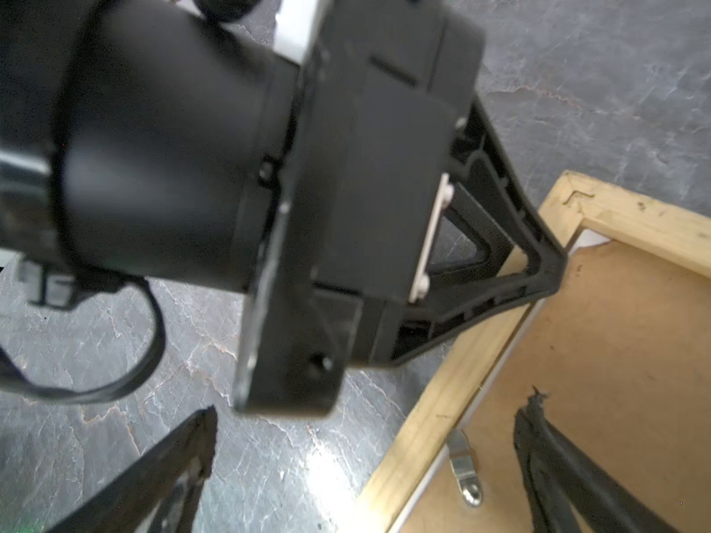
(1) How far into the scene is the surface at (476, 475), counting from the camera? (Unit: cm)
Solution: 10.9 centimetres
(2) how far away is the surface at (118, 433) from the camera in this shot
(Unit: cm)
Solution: 21.6 centimetres
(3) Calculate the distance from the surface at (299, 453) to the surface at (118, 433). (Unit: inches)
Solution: 6.0 inches
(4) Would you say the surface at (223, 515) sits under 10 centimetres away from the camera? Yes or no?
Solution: no
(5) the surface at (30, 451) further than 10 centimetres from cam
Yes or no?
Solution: yes
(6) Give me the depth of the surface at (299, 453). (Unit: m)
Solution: 0.153 metres
